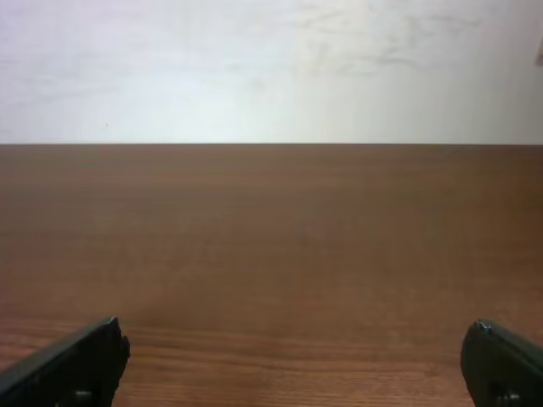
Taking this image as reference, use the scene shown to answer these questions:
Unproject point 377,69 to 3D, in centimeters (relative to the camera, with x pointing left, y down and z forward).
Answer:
(-16.3, -20.6, 55.3)

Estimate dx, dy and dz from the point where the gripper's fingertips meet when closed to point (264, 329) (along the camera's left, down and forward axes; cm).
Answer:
(1.1, 6.9, 20.9)

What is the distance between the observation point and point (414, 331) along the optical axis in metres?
0.291

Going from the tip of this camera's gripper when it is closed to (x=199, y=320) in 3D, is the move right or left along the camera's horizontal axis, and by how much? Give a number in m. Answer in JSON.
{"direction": "left", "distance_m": 0.066}

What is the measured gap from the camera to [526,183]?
47.9 cm

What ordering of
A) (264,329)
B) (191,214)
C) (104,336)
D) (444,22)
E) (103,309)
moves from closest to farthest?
(104,336), (264,329), (103,309), (191,214), (444,22)

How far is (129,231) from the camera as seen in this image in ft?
1.421

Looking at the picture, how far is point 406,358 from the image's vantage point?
272 mm

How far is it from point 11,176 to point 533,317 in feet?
2.238

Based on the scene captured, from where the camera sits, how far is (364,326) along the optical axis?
0.300m

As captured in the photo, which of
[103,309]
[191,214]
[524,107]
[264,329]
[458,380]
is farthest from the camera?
[524,107]

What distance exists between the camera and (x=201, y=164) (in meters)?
0.573

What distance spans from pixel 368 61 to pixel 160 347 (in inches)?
18.81

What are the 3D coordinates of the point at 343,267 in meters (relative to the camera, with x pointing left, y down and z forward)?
(-0.072, 0.063, 0.361)

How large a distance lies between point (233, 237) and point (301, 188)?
0.133 m

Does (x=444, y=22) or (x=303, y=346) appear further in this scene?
(x=444, y=22)

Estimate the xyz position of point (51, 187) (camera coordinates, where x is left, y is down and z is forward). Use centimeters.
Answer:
(31.0, -2.3, 53.5)

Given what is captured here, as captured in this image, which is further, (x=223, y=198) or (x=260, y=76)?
(x=260, y=76)

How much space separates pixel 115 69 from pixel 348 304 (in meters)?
0.508

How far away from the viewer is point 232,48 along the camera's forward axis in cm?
55.7

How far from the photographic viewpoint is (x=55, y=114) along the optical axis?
2.082 feet

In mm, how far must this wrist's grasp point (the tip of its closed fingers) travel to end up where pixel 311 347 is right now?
209

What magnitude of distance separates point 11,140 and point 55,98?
0.421 ft

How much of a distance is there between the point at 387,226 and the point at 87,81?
1.691 ft

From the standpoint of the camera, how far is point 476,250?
0.371m

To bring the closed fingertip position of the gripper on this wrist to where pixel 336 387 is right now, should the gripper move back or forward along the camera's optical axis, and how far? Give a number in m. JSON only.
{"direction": "forward", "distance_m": 0.163}

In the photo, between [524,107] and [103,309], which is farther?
[524,107]
